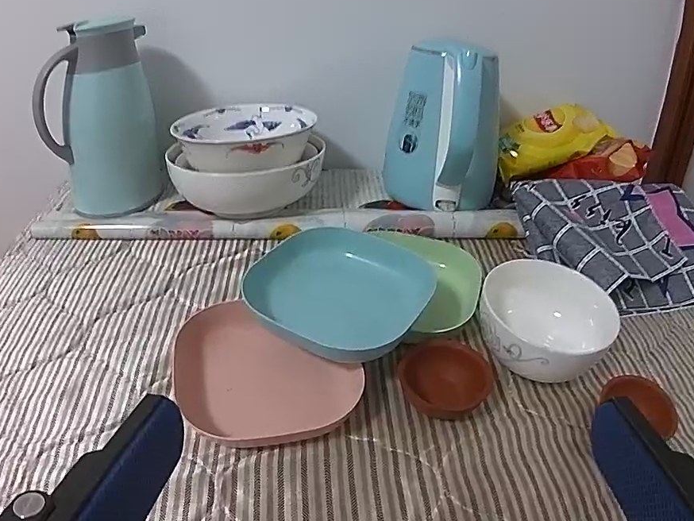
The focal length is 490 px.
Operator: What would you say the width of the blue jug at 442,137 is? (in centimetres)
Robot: 13.0
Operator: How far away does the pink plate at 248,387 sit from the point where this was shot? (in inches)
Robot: 14.2
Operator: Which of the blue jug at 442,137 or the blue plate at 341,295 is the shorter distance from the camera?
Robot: blue plate
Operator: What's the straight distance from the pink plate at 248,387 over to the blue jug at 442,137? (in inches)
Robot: 13.5
